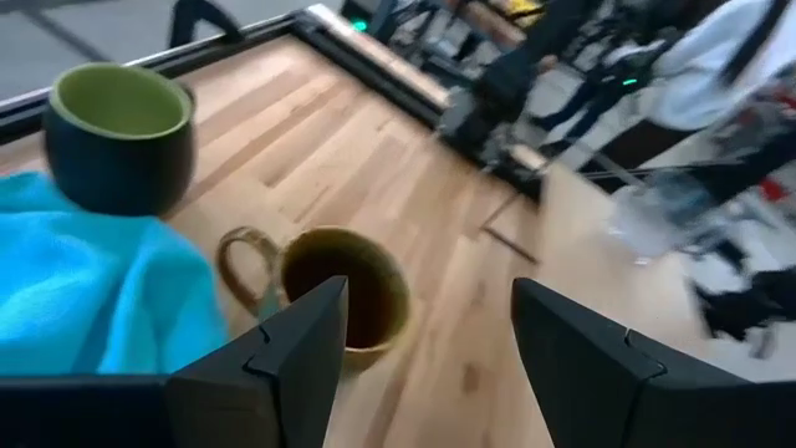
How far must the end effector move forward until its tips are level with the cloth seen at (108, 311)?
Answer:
14.4 centimetres
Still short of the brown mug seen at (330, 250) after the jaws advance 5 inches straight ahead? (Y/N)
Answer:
Y
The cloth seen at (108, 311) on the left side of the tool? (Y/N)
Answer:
Y
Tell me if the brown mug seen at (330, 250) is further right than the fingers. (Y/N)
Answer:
N
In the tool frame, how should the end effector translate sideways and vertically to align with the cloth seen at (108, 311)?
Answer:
left by 21.4 centimetres; down by 9.4 centimetres
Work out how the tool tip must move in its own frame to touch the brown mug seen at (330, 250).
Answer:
left by 6.6 centimetres; down by 6.9 centimetres; forward by 19.3 centimetres
